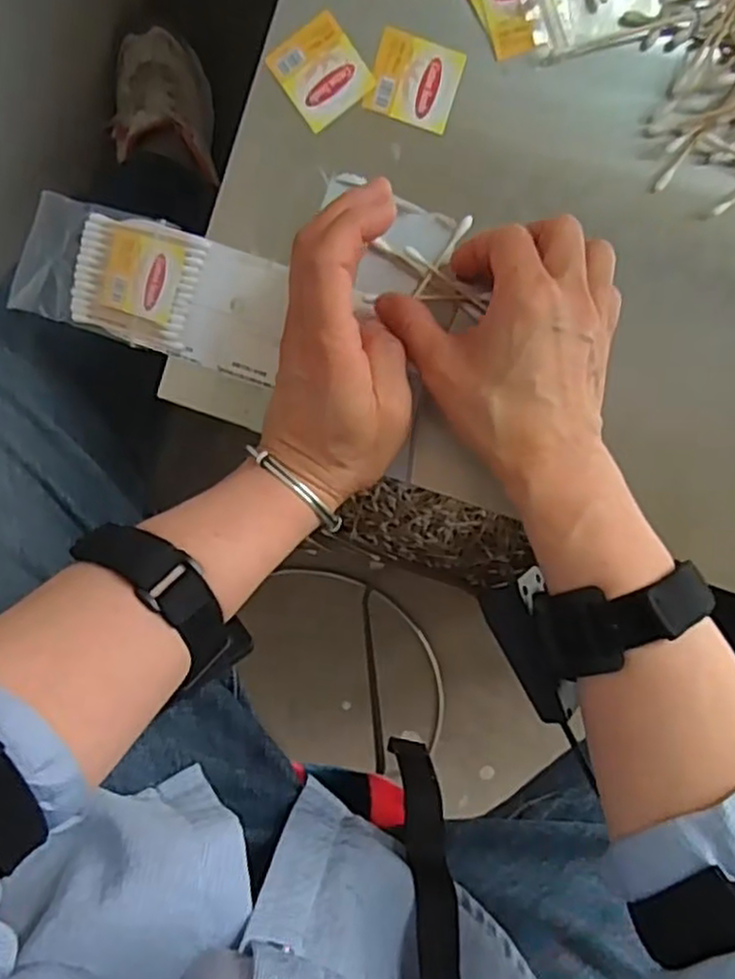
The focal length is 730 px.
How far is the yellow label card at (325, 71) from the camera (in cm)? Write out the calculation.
Endpoints: (294, 33), (349, 110)
Real span ≈ 4.8 cm
Span in the image = √((349 - 294)² + (110 - 33)²) = 95 px
Distance from the camera = focal length · real span / span in the image = 730 · 4.8 / 95 = 36.9 cm
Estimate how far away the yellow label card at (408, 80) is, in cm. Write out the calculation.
Endpoints: (372, 67), (456, 94)
Real span ≈ 4.5 cm
Span in the image = √((456 - 372)² + (94 - 67)²) = 88 px
Distance from the camera = focal length · real span / span in the image = 730 · 4.5 / 88 = 37.3 cm
